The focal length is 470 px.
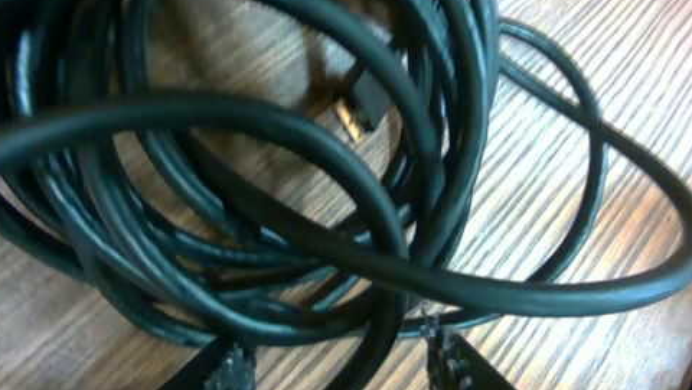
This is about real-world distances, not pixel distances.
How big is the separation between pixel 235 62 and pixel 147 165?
36 mm

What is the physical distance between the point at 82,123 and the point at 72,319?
62 mm

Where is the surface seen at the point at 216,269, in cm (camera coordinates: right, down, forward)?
(-3.2, 1.8, 11.5)

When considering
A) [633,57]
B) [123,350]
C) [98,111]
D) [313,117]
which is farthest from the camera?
[633,57]

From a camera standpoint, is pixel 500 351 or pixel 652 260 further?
pixel 652 260

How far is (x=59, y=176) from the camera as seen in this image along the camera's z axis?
8.7cm

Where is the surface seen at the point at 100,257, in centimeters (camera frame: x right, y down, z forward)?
(-4.8, 1.2, 9.3)

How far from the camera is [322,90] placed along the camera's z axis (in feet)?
0.456

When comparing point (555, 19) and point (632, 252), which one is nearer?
point (555, 19)

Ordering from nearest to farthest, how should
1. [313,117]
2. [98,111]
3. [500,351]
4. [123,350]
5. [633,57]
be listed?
1. [98,111]
2. [123,350]
3. [313,117]
4. [500,351]
5. [633,57]

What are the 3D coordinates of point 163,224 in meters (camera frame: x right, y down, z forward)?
(-0.040, 0.007, 0.104)

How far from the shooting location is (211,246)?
0.361ft

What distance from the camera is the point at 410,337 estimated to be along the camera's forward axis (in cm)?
15.6

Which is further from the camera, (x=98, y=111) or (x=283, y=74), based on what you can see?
(x=283, y=74)

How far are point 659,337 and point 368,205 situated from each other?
248 millimetres

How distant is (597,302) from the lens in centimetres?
7.8

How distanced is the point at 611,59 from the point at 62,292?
0.773ft

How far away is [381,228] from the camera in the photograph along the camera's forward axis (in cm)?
8.8

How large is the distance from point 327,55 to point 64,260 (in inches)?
3.43

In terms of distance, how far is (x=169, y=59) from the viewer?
116 millimetres

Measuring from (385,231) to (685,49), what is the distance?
259mm

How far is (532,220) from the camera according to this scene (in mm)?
193

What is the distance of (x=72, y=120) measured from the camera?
6.9 cm
